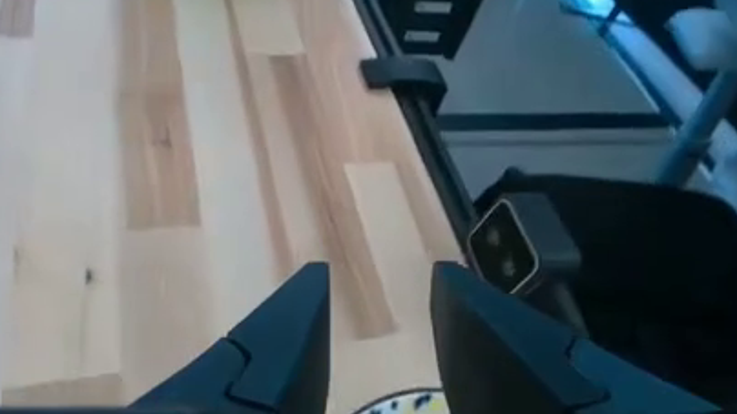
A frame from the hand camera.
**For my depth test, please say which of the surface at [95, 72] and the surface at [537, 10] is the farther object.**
the surface at [537, 10]

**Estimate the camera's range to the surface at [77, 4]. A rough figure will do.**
38 cm

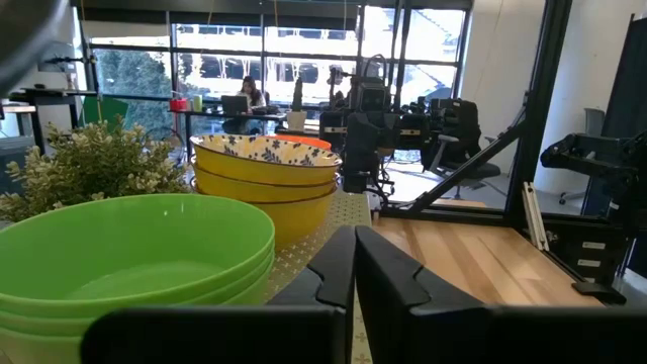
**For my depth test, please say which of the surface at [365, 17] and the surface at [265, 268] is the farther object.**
the surface at [365, 17]

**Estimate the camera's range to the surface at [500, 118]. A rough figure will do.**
380 cm

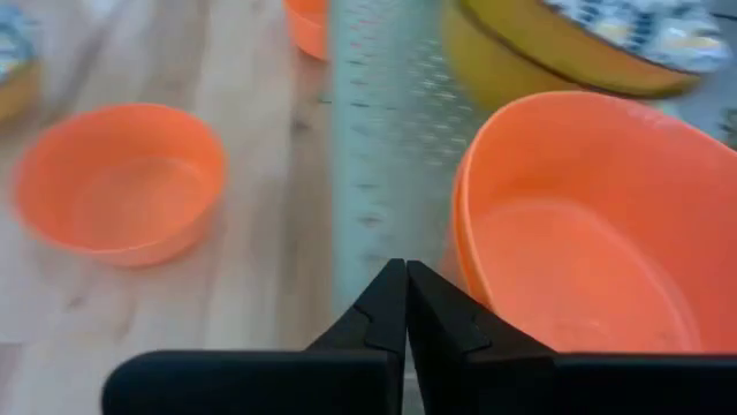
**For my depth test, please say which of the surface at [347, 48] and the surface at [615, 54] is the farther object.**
the surface at [347, 48]

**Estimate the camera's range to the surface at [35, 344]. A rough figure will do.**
21 cm

